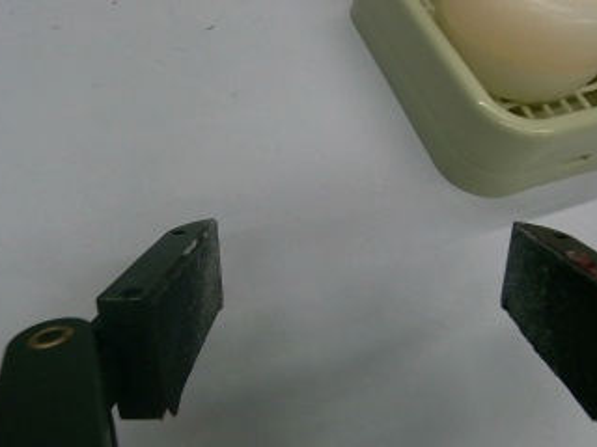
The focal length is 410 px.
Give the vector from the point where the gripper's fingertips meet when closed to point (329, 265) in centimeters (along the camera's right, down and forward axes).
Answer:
(-0.7, 0.6, 1.7)

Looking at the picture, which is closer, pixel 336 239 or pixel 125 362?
pixel 125 362

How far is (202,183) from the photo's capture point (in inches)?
5.56

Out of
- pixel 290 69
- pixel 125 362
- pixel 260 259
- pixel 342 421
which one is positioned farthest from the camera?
pixel 290 69

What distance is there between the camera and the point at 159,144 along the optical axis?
0.148 metres

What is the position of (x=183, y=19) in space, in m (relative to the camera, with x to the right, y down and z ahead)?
(-0.050, -0.089, 0.179)

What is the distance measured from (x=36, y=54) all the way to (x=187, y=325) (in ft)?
0.479

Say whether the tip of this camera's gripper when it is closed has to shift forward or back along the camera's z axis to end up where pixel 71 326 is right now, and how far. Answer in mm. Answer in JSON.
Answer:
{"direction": "back", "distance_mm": 45}

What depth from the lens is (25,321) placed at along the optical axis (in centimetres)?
11.7

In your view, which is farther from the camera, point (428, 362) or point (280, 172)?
point (280, 172)

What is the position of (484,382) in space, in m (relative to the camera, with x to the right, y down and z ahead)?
(0.054, 0.047, 0.114)

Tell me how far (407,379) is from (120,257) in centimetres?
9.3

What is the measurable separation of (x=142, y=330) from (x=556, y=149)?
0.133 meters

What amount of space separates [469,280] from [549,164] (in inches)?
2.01

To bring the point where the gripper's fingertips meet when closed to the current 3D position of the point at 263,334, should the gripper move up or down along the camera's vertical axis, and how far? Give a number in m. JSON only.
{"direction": "down", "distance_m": 0.025}

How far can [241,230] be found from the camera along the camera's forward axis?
5.26 inches

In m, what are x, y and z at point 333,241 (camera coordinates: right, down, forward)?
(0.012, 0.006, 0.133)

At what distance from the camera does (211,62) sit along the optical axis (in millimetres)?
168

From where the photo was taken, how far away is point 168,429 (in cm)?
10.6

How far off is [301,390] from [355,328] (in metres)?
0.023

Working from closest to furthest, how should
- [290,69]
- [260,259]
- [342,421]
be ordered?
[342,421], [260,259], [290,69]

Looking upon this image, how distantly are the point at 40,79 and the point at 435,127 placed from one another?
0.150 meters

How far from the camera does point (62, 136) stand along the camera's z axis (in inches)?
5.79

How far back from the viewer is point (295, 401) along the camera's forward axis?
110mm

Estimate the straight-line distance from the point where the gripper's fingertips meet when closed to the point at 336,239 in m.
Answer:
0.022

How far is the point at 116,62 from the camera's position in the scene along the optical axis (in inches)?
6.50
